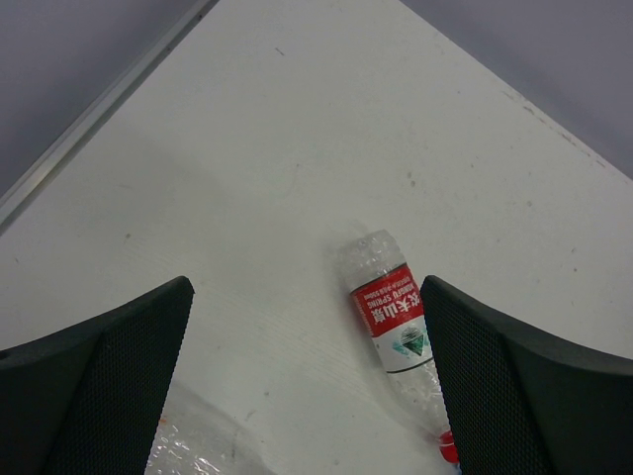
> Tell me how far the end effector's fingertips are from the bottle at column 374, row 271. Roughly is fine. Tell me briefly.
22 cm, roughly.
